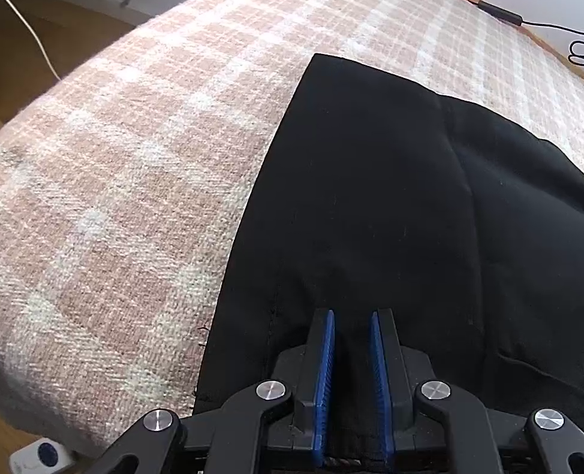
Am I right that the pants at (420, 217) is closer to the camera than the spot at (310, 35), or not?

Yes

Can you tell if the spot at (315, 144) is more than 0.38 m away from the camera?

No

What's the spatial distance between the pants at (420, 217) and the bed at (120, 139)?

About 0.132 m

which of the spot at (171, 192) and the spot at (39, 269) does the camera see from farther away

The spot at (171, 192)

